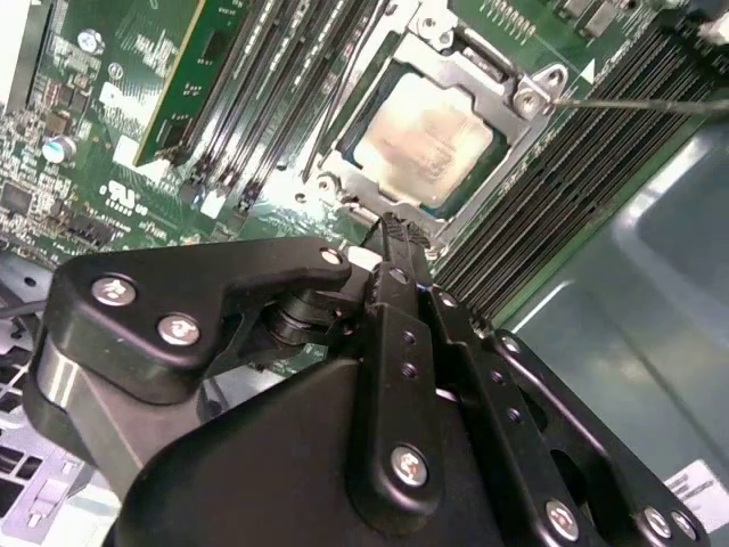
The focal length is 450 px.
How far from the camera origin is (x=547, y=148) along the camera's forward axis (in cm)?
18.1

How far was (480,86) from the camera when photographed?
0.164 meters

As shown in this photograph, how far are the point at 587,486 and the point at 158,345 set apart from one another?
8.7 cm

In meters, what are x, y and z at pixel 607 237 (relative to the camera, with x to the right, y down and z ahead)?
(0.107, -0.015, 0.197)

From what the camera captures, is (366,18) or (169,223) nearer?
(366,18)

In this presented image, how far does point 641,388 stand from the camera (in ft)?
0.496

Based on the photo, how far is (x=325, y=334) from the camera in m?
0.111

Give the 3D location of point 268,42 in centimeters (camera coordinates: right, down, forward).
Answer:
(-3.3, -8.1, 15.9)

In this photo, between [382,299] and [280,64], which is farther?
[280,64]

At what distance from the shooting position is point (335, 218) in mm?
196

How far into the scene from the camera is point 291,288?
10.2cm

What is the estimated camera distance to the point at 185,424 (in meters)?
0.067

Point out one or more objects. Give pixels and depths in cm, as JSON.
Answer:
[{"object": "thin metal lever rod", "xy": [638, 103], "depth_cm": 13.1}, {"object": "case wall", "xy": [638, 262], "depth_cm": 17.8}, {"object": "silvery cpu cover", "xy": [507, 125], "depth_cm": 17.0}]

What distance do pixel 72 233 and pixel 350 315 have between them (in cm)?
15.3

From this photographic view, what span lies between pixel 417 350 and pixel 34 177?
18.4 cm

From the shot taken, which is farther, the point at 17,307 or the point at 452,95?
the point at 17,307

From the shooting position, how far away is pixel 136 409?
6.5 centimetres

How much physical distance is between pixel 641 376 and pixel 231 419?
0.476ft
